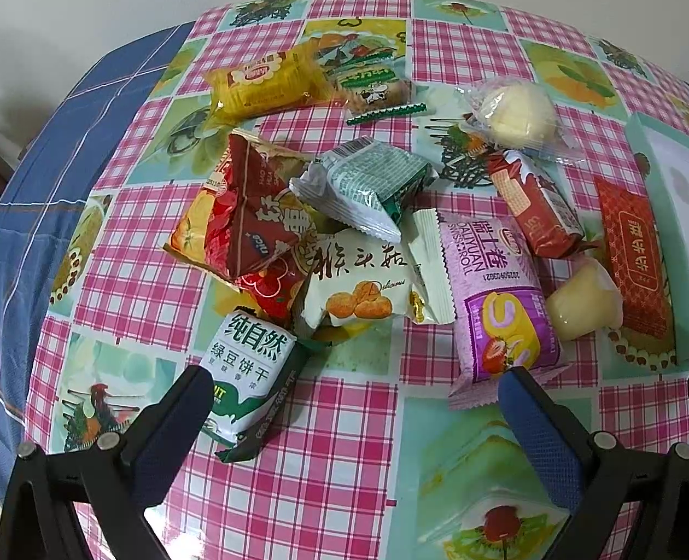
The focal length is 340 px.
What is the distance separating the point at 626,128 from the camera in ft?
0.717

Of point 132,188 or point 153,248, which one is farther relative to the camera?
point 132,188

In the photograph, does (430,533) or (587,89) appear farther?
(587,89)

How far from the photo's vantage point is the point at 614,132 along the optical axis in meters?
0.223

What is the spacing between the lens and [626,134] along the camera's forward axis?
0.219 m

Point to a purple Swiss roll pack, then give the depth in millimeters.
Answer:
(498,302), 142 millimeters

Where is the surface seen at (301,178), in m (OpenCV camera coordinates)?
(-0.025, -0.059, 0.189)

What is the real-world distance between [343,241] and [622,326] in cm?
18.9

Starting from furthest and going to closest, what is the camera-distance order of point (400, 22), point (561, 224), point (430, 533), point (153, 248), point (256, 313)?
1. point (400, 22)
2. point (153, 248)
3. point (256, 313)
4. point (561, 224)
5. point (430, 533)

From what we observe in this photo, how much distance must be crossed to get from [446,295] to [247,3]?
46.8cm

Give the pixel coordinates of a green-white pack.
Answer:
(367,185)

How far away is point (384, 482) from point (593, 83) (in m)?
0.414

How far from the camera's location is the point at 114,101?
32.2 cm

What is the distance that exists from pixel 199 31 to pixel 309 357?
44.4 cm

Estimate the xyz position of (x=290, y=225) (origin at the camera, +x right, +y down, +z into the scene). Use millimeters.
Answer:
(-25, -25, 152)

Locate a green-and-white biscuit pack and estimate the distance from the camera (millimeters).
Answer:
(252, 373), 149 millimeters

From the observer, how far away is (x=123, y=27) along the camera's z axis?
37.9cm

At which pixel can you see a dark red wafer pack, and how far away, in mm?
(537, 209), 162 mm

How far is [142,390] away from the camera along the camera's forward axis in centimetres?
17.6

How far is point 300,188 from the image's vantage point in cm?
18.7

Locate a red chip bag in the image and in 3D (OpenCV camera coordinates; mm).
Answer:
[247,220], at (-41, -25, 137)

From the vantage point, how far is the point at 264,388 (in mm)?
146

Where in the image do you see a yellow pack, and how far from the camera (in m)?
[263,83], 0.225 m
